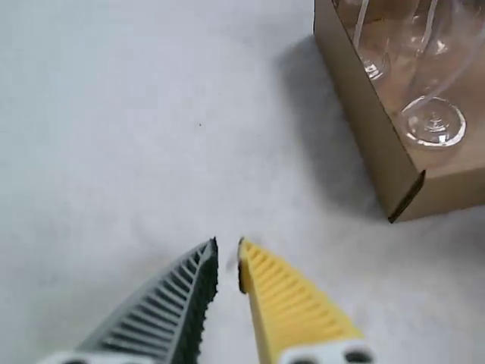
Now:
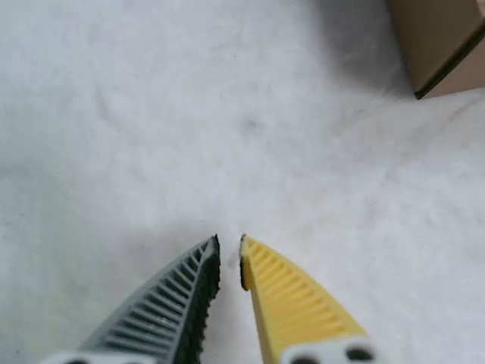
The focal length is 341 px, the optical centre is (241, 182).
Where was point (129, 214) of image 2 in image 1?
hidden
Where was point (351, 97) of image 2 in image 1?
[337, 219]
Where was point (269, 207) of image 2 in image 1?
hidden
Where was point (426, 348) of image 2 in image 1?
out of view
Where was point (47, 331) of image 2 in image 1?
out of view
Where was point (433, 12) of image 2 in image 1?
[388, 162]
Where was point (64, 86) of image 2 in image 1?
[108, 211]
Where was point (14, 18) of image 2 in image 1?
[72, 157]
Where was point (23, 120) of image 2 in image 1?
[71, 238]
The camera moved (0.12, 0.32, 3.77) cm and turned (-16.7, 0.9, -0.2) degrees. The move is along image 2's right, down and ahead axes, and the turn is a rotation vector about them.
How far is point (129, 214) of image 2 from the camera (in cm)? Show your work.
In image 1: hidden, so can't triangulate
Depth ≈ 15.6 cm
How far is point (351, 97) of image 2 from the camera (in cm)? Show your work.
In image 1: (337, 219)
Lens distortion: small
With the camera's turn undone = (337, 219) rotated by (16.7, -0.9, 0.2) degrees = (332, 119)
Disparity in y = 119 - 97 = 22 px
Pixels from centre = 119 - 182 = -63 px
Depth = (focal length · move down - pixels from centre · move ahead) / disparity = (341 · 0.32 - (-63) · 3.77) / 22 = (109.12 - (-237.51)) / 22 = 346.63 / 22 = 15.8 cm
